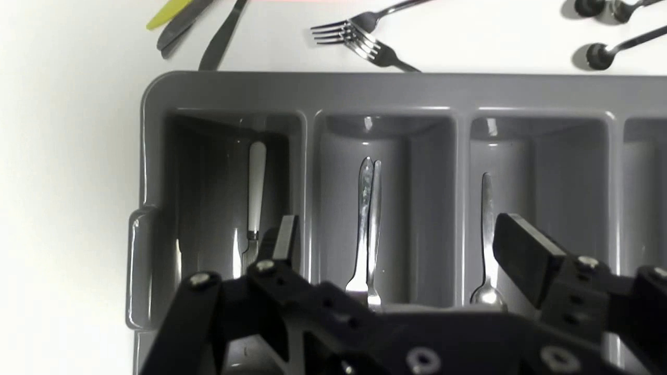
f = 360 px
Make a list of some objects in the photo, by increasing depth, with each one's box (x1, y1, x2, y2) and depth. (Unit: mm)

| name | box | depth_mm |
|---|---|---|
| gray plastic cutlery tray | [126, 72, 667, 372] | 320 |
| silver spoon | [586, 26, 667, 70] | 375 |
| silver spoon | [471, 173, 508, 311] | 376 |
| silver fork | [367, 160, 381, 311] | 377 |
| silver fork | [345, 157, 374, 306] | 378 |
| silver fork | [340, 21, 421, 72] | 388 |
| silver fork | [311, 0, 430, 44] | 391 |
| silver knife | [199, 0, 248, 70] | 394 |
| silver knife | [157, 0, 215, 51] | 394 |

